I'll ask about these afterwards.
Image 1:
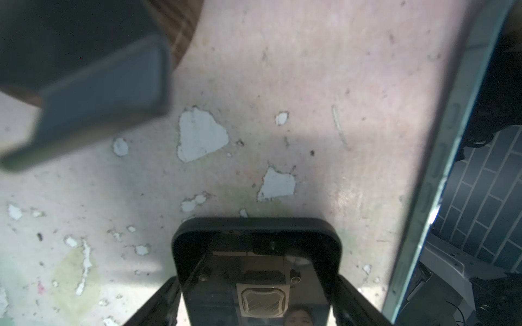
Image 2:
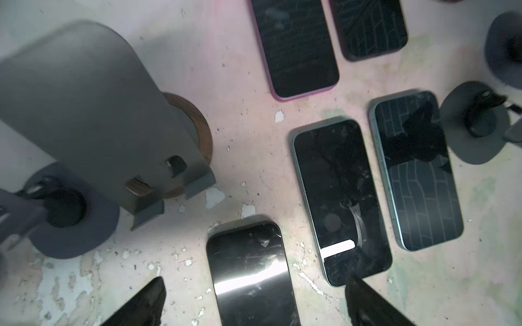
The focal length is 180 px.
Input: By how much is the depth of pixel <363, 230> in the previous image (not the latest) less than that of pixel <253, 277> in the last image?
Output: 8.9 cm
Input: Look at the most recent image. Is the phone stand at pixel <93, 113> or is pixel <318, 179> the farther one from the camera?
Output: pixel <318, 179>
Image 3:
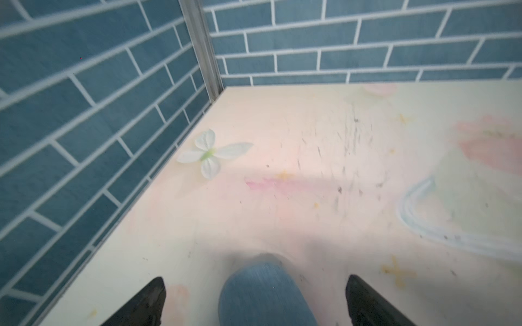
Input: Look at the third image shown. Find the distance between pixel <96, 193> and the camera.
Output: 25.6 cm
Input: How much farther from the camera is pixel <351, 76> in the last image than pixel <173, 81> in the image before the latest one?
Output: 20.9 cm
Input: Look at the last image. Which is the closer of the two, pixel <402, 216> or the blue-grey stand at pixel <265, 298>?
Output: the blue-grey stand at pixel <265, 298>
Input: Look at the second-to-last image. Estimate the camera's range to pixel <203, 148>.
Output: 17.2 cm
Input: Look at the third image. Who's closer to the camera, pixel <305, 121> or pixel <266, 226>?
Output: pixel <266, 226>
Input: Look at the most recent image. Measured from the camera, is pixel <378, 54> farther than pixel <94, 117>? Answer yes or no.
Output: yes
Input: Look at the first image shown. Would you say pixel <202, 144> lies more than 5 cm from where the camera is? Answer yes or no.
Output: yes
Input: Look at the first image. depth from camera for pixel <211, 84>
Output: 6.4 cm
